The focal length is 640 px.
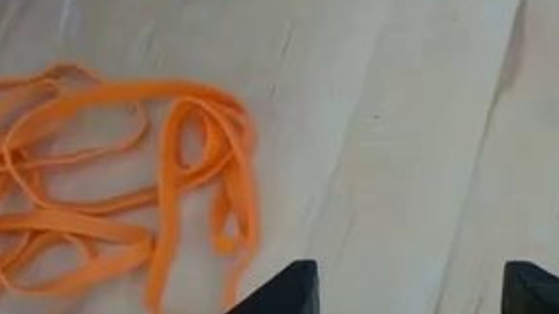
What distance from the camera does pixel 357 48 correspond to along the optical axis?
0.712 feet

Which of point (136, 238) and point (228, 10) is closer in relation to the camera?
point (136, 238)

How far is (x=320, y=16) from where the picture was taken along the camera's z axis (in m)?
0.220

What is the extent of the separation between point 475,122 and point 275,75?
2.72 inches

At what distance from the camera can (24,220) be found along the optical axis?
19.3 cm

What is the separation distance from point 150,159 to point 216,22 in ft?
0.172

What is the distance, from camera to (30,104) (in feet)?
0.689

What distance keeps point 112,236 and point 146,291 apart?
19mm

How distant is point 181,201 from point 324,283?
2.02 inches

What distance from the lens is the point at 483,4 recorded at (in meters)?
0.222

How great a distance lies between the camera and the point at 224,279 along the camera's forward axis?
0.640 ft

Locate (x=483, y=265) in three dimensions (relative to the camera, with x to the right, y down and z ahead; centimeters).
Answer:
(6.5, 3.5, 19.6)

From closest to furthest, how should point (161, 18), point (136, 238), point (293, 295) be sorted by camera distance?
point (293, 295)
point (136, 238)
point (161, 18)

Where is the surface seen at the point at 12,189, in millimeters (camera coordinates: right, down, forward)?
(-81, 10, 200)

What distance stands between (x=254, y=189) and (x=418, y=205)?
0.053 meters

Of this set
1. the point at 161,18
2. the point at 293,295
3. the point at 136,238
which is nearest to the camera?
the point at 293,295

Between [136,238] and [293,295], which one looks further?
[136,238]

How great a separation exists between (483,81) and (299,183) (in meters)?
0.073

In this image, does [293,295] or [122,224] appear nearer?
[293,295]

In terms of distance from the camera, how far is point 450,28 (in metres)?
0.219

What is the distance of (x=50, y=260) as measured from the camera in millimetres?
195

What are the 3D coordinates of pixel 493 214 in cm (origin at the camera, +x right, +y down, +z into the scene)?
(7.0, 1.9, 20.1)

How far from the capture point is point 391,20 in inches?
8.65
